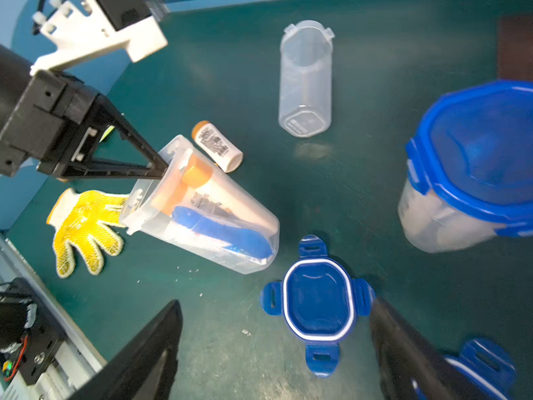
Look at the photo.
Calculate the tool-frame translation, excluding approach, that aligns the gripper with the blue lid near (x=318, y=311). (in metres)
Shift 0.052 m right and 0.140 m down.
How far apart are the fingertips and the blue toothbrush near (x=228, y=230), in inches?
My estimate: 5.1 in.
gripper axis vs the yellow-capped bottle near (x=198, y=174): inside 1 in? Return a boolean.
False
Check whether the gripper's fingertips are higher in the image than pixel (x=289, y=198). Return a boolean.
False.
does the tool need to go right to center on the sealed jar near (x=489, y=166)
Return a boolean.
True
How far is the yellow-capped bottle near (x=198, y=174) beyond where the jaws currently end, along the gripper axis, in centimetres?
That'd be 11.5 cm.
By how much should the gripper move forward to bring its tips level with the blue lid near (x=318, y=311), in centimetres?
Estimated 10.4 cm.
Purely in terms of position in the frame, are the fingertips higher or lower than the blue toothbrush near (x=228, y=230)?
In the frame, the fingertips appear lower than the blue toothbrush near (x=228, y=230).
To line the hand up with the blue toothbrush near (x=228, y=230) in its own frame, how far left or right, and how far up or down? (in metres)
You'd move 0.043 m left and 0.044 m down.
